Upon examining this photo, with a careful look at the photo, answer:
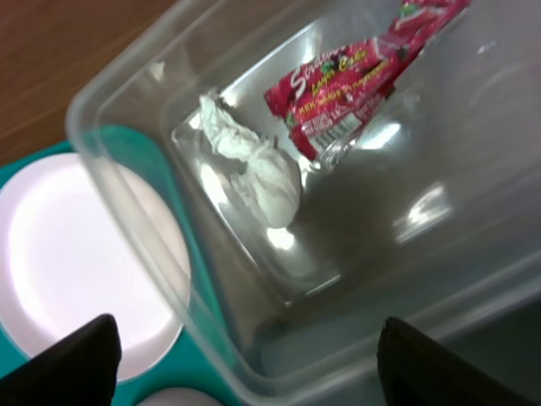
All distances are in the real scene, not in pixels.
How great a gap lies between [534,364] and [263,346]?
0.588 ft

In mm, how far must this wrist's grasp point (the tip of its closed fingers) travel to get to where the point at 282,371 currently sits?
125

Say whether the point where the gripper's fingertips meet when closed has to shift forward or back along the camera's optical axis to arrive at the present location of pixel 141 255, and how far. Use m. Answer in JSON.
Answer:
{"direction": "forward", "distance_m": 0.076}

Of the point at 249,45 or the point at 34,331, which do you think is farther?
the point at 34,331

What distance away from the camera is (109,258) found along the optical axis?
277 millimetres

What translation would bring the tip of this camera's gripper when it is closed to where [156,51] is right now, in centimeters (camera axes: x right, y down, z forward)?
(-4.5, -10.3, 6.6)

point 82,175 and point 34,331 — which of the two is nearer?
point 82,175

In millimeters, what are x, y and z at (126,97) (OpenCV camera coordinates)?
(-73, -53, 179)

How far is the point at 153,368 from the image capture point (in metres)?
0.290

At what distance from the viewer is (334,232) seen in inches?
10.02

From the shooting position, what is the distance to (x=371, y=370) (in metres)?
0.167

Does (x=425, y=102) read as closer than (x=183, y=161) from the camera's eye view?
Yes

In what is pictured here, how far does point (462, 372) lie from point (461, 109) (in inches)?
8.15

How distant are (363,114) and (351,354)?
13.5 cm

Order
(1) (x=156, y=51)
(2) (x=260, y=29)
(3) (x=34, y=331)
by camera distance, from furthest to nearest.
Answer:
(3) (x=34, y=331) > (2) (x=260, y=29) > (1) (x=156, y=51)

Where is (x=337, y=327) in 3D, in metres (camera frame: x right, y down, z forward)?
(0.043, 0.081, 0.242)

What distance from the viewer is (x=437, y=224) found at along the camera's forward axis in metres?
0.245

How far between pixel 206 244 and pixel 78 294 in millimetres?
119

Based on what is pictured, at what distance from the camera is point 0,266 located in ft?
0.938

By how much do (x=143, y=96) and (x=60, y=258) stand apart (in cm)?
16.8

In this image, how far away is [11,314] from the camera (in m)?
0.289

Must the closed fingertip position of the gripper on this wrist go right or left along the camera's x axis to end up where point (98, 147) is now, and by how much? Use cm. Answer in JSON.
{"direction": "left", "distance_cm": 8.1}

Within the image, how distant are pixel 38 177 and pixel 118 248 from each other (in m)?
0.079

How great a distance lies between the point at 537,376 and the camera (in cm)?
25.0

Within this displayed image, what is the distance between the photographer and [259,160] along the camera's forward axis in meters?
0.237

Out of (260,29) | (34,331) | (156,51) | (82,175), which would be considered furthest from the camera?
(34,331)

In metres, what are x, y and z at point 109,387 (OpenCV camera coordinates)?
(-0.040, 0.046, 0.088)
